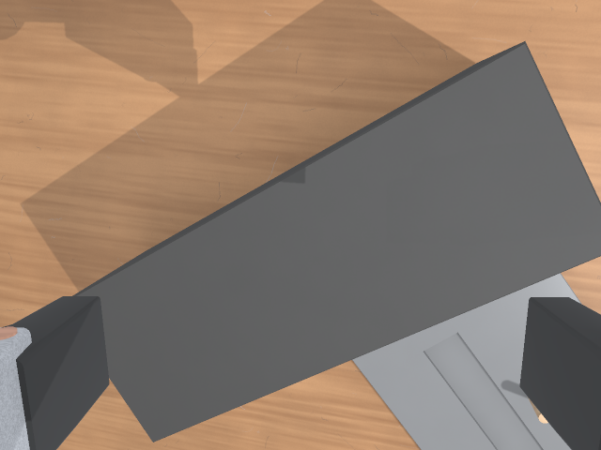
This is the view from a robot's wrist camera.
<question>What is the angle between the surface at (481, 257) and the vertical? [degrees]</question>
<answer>90°.</answer>
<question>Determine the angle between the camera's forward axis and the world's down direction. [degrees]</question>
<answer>18°.</answer>
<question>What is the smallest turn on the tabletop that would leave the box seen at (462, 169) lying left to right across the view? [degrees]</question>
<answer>30°.</answer>
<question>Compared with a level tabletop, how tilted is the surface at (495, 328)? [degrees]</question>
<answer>0°.</answer>
